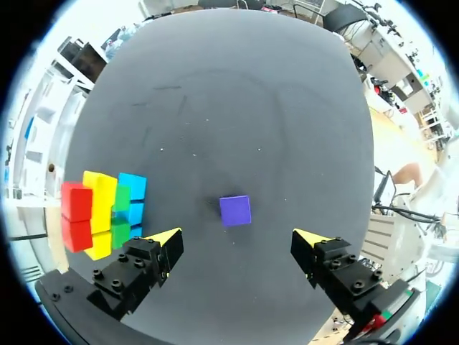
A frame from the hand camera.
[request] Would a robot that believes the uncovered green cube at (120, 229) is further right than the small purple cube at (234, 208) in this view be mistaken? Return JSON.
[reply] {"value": "yes"}
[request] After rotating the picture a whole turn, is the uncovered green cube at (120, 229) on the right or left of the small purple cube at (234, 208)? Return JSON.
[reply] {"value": "left"}
